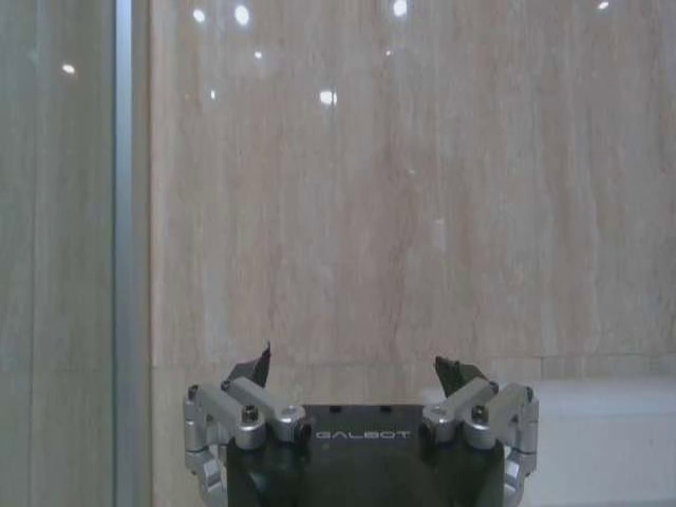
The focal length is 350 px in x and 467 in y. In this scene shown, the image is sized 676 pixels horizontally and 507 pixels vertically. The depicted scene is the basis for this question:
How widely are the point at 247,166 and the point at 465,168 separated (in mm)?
302

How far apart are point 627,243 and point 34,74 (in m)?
0.896

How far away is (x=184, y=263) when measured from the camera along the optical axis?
0.453 meters

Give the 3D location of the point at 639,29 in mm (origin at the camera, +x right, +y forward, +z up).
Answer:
(428, 483, 247)

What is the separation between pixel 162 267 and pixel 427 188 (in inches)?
14.47

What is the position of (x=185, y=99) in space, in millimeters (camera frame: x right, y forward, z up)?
(-219, 479, 168)

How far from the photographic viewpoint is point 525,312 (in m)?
0.481

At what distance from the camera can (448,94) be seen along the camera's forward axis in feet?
1.579

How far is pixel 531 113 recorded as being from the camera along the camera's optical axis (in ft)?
1.577

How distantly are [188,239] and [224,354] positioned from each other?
0.125 meters

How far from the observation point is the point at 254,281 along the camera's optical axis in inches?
17.67

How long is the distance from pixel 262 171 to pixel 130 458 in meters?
0.320

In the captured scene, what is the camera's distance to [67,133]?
1.651 feet

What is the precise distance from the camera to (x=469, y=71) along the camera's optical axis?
48.4 centimetres

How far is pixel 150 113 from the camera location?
1.567 feet

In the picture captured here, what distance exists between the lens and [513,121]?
480 mm

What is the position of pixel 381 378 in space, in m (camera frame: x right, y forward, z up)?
(0.055, 0.462, -0.122)

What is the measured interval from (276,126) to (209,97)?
100mm
